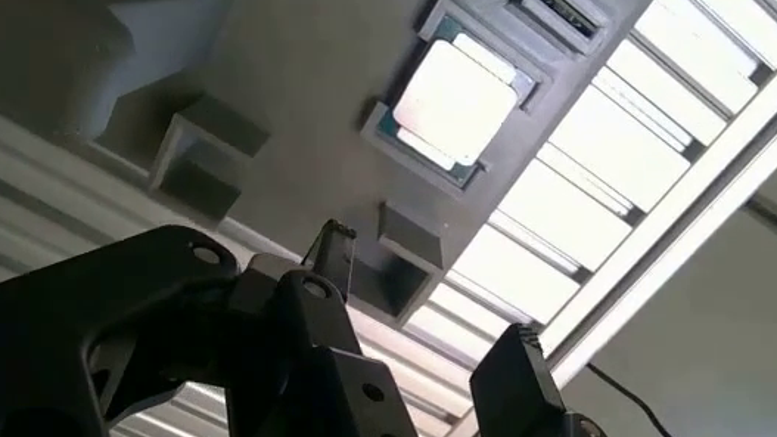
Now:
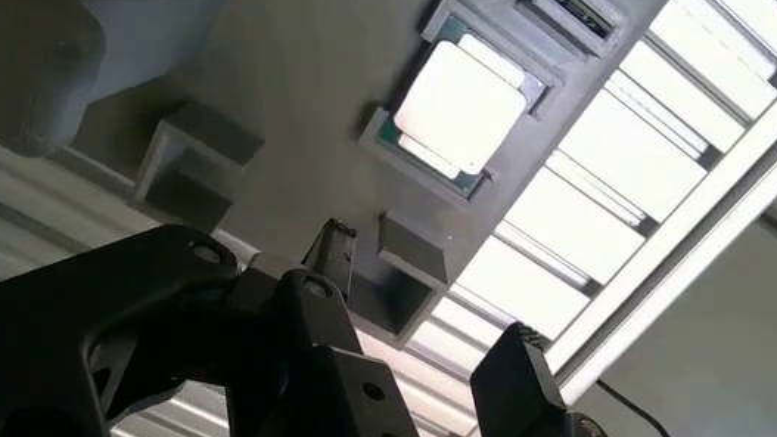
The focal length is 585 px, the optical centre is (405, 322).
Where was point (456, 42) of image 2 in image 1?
[451, 41]
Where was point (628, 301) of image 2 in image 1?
[617, 288]
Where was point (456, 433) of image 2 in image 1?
[452, 414]
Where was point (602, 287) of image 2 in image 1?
[591, 274]
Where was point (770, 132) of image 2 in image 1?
[751, 126]
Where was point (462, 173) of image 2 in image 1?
[457, 164]
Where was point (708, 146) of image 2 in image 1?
[692, 140]
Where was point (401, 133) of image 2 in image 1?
[400, 127]
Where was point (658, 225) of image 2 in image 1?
[644, 214]
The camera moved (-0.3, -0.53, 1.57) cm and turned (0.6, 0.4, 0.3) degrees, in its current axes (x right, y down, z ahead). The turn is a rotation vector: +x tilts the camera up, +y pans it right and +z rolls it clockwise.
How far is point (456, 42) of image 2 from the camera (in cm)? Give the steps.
In image 1: (451, 41)
Lens distortion: small
With the camera's turn undone = (451, 41) rotated by (-0.6, -0.4, -0.3) degrees = (445, 48)
Parallax in x = 445 − 456 = -11 px
Pixels from centre = 445 − 405 = 40 px
Depth = (focal length × move right − pixels from centre × move ahead) ÷ parallax = (585 × (-0.3) − 40 × 1.57) ÷ (-11) = (-175.5 − 62.8) ÷ (-11) = -238.3 ÷ (-11) = 21.7 cm
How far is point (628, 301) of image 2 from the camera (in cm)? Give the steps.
In image 1: (617, 288)
Lens distortion: small
With the camera's turn undone = (617, 288) rotated by (-0.6, -0.4, -0.3) degrees = (612, 293)
Parallax in x = 612 − 628 = -16 px
Pixels from centre = 612 − 405 = 207 px
Depth = (focal length × move right − pixels from centre × move ahead) ÷ parallax = (585 × (-0.3) − 207 × 1.57) ÷ (-16) = (-175.5 − 324.99) ÷ (-16) = -500.49 ÷ (-16) = 31.3 cm
